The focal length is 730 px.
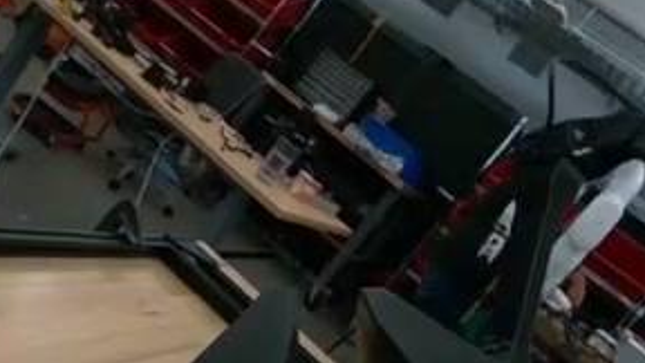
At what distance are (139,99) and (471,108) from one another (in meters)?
2.830

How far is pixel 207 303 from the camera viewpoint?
823 millimetres

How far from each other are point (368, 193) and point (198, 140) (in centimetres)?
193.0

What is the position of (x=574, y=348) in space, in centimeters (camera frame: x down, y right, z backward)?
(53.3, 79.7, -236.1)

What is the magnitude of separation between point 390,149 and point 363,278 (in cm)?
91.9

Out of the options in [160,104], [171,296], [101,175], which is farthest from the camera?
[101,175]

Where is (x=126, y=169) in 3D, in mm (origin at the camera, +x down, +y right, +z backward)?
(-66, -1068, -3880)

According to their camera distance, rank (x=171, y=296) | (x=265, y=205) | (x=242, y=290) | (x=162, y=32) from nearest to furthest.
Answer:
1. (x=171, y=296)
2. (x=242, y=290)
3. (x=265, y=205)
4. (x=162, y=32)

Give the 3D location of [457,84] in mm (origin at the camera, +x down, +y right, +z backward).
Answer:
(-618, 854, -4736)

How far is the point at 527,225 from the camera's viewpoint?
797 mm

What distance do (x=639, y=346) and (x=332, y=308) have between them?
188.4 cm

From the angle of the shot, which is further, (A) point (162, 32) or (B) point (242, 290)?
(A) point (162, 32)

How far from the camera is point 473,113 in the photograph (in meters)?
4.684

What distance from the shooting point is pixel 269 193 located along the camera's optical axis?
7.138 ft

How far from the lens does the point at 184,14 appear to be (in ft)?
15.647

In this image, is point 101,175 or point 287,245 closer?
point 101,175

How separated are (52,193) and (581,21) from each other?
3.198 m

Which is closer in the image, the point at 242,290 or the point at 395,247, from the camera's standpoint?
the point at 242,290

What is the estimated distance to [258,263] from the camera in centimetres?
426.0

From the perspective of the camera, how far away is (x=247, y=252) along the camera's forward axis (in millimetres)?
4270

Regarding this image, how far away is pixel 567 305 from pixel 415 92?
2346 millimetres

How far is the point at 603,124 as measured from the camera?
2.580 feet

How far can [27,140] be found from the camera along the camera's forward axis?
11.756 feet
